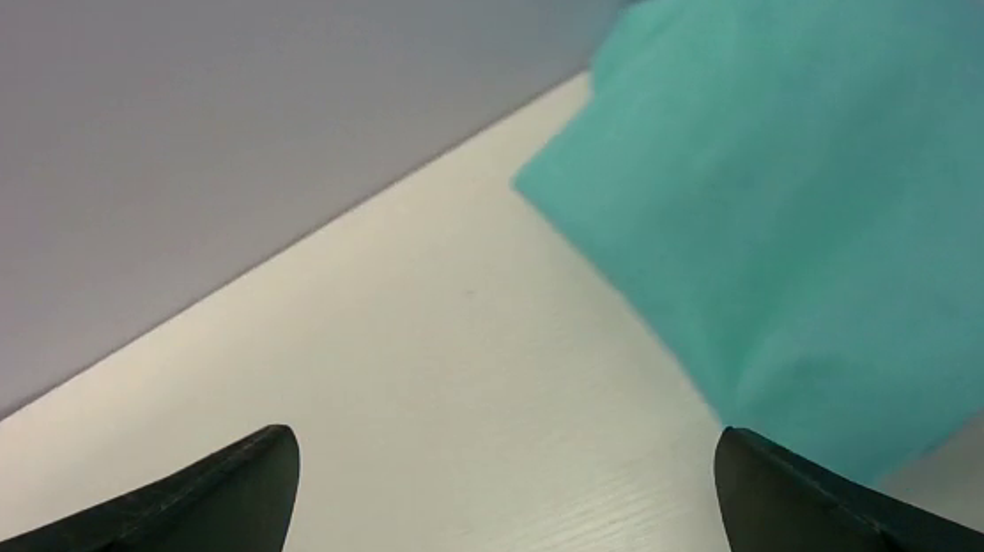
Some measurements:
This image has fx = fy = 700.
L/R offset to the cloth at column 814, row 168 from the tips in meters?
Right by 0.131 m
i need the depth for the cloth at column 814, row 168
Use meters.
Approx. 0.288 m
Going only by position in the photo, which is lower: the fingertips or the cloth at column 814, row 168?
The fingertips
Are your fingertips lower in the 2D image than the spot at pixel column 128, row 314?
Yes
